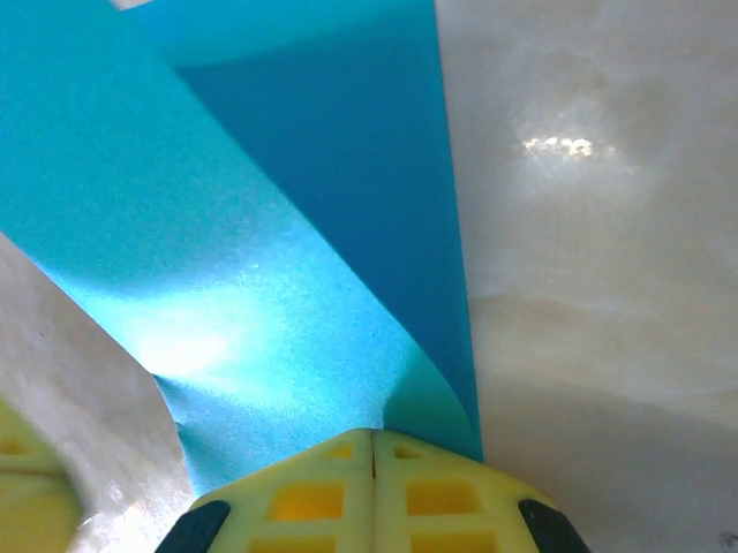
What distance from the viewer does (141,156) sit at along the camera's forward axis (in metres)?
0.098

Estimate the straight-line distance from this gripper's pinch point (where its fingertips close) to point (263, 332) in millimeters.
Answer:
34

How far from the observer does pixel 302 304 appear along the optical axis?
0.089 m

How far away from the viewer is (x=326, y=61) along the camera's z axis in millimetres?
70

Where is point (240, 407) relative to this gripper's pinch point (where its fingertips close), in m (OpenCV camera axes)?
(-0.033, -0.004, 0.019)

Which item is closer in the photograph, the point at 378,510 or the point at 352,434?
the point at 378,510

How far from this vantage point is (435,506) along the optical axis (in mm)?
72

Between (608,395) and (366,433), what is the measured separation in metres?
0.043

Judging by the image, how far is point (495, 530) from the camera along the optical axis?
0.058 m

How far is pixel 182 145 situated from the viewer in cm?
9.1

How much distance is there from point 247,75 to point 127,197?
0.047 metres

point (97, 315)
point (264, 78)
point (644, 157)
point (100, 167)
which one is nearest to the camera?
point (644, 157)

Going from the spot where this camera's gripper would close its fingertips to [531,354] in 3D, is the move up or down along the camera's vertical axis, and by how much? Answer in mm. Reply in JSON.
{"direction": "up", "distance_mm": 24}

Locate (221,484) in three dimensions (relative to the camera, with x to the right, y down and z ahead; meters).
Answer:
(-0.042, 0.059, 0.130)

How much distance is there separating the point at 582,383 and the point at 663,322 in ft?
0.047

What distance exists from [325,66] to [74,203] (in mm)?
83

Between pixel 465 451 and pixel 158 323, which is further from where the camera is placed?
pixel 158 323

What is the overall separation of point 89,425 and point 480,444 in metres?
0.174

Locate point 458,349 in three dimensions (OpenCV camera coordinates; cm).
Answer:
(1.5, 1.1, 7.5)

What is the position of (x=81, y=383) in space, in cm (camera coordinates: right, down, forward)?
(-11.3, 4.0, 17.7)

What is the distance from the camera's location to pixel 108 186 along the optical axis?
0.347 feet

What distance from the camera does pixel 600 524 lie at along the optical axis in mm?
70

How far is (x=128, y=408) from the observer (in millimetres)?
158

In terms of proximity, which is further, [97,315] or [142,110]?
[97,315]

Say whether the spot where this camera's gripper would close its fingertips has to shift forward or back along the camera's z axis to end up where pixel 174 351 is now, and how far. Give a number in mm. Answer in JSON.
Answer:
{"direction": "forward", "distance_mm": 28}

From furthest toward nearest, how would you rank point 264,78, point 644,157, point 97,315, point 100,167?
1. point 97,315
2. point 100,167
3. point 264,78
4. point 644,157

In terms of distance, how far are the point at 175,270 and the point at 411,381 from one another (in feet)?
0.205
